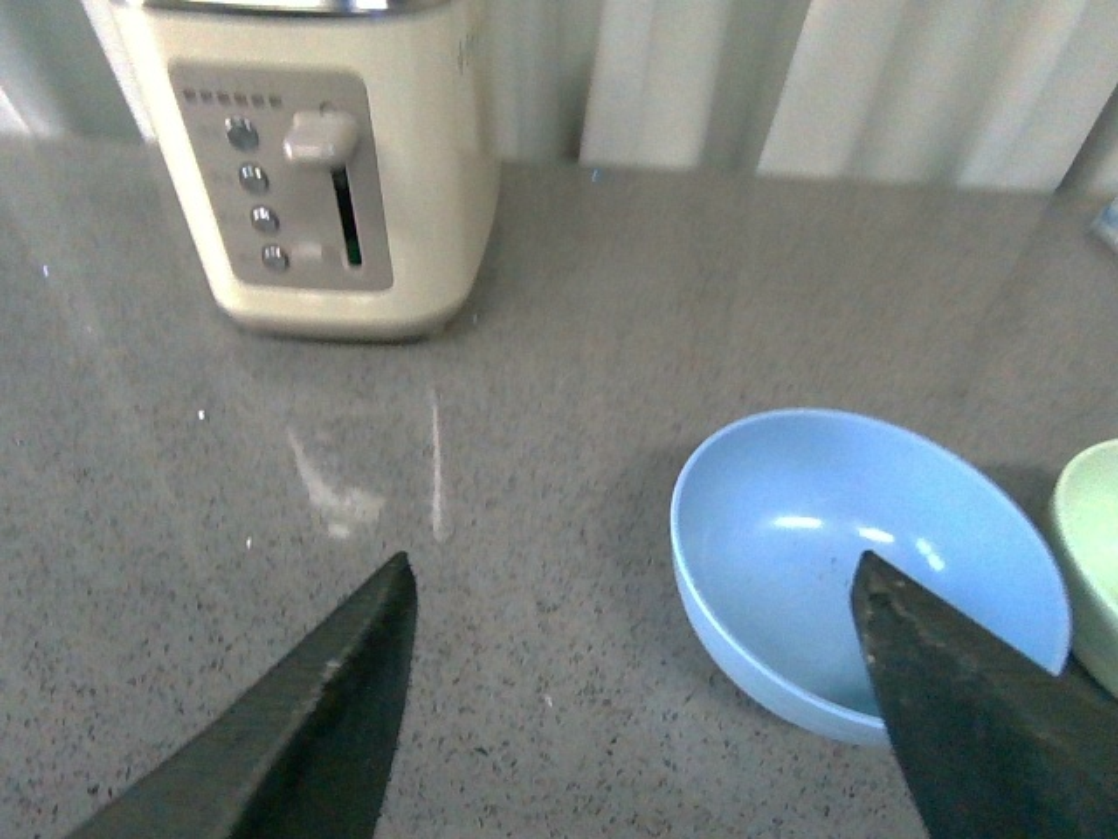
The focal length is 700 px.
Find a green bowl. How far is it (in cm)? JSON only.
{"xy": [1085, 499], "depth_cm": 30.7}
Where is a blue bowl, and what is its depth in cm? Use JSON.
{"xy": [781, 499], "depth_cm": 30.1}
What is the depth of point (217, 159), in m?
0.323
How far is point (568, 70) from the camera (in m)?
0.569
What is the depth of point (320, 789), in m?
0.070
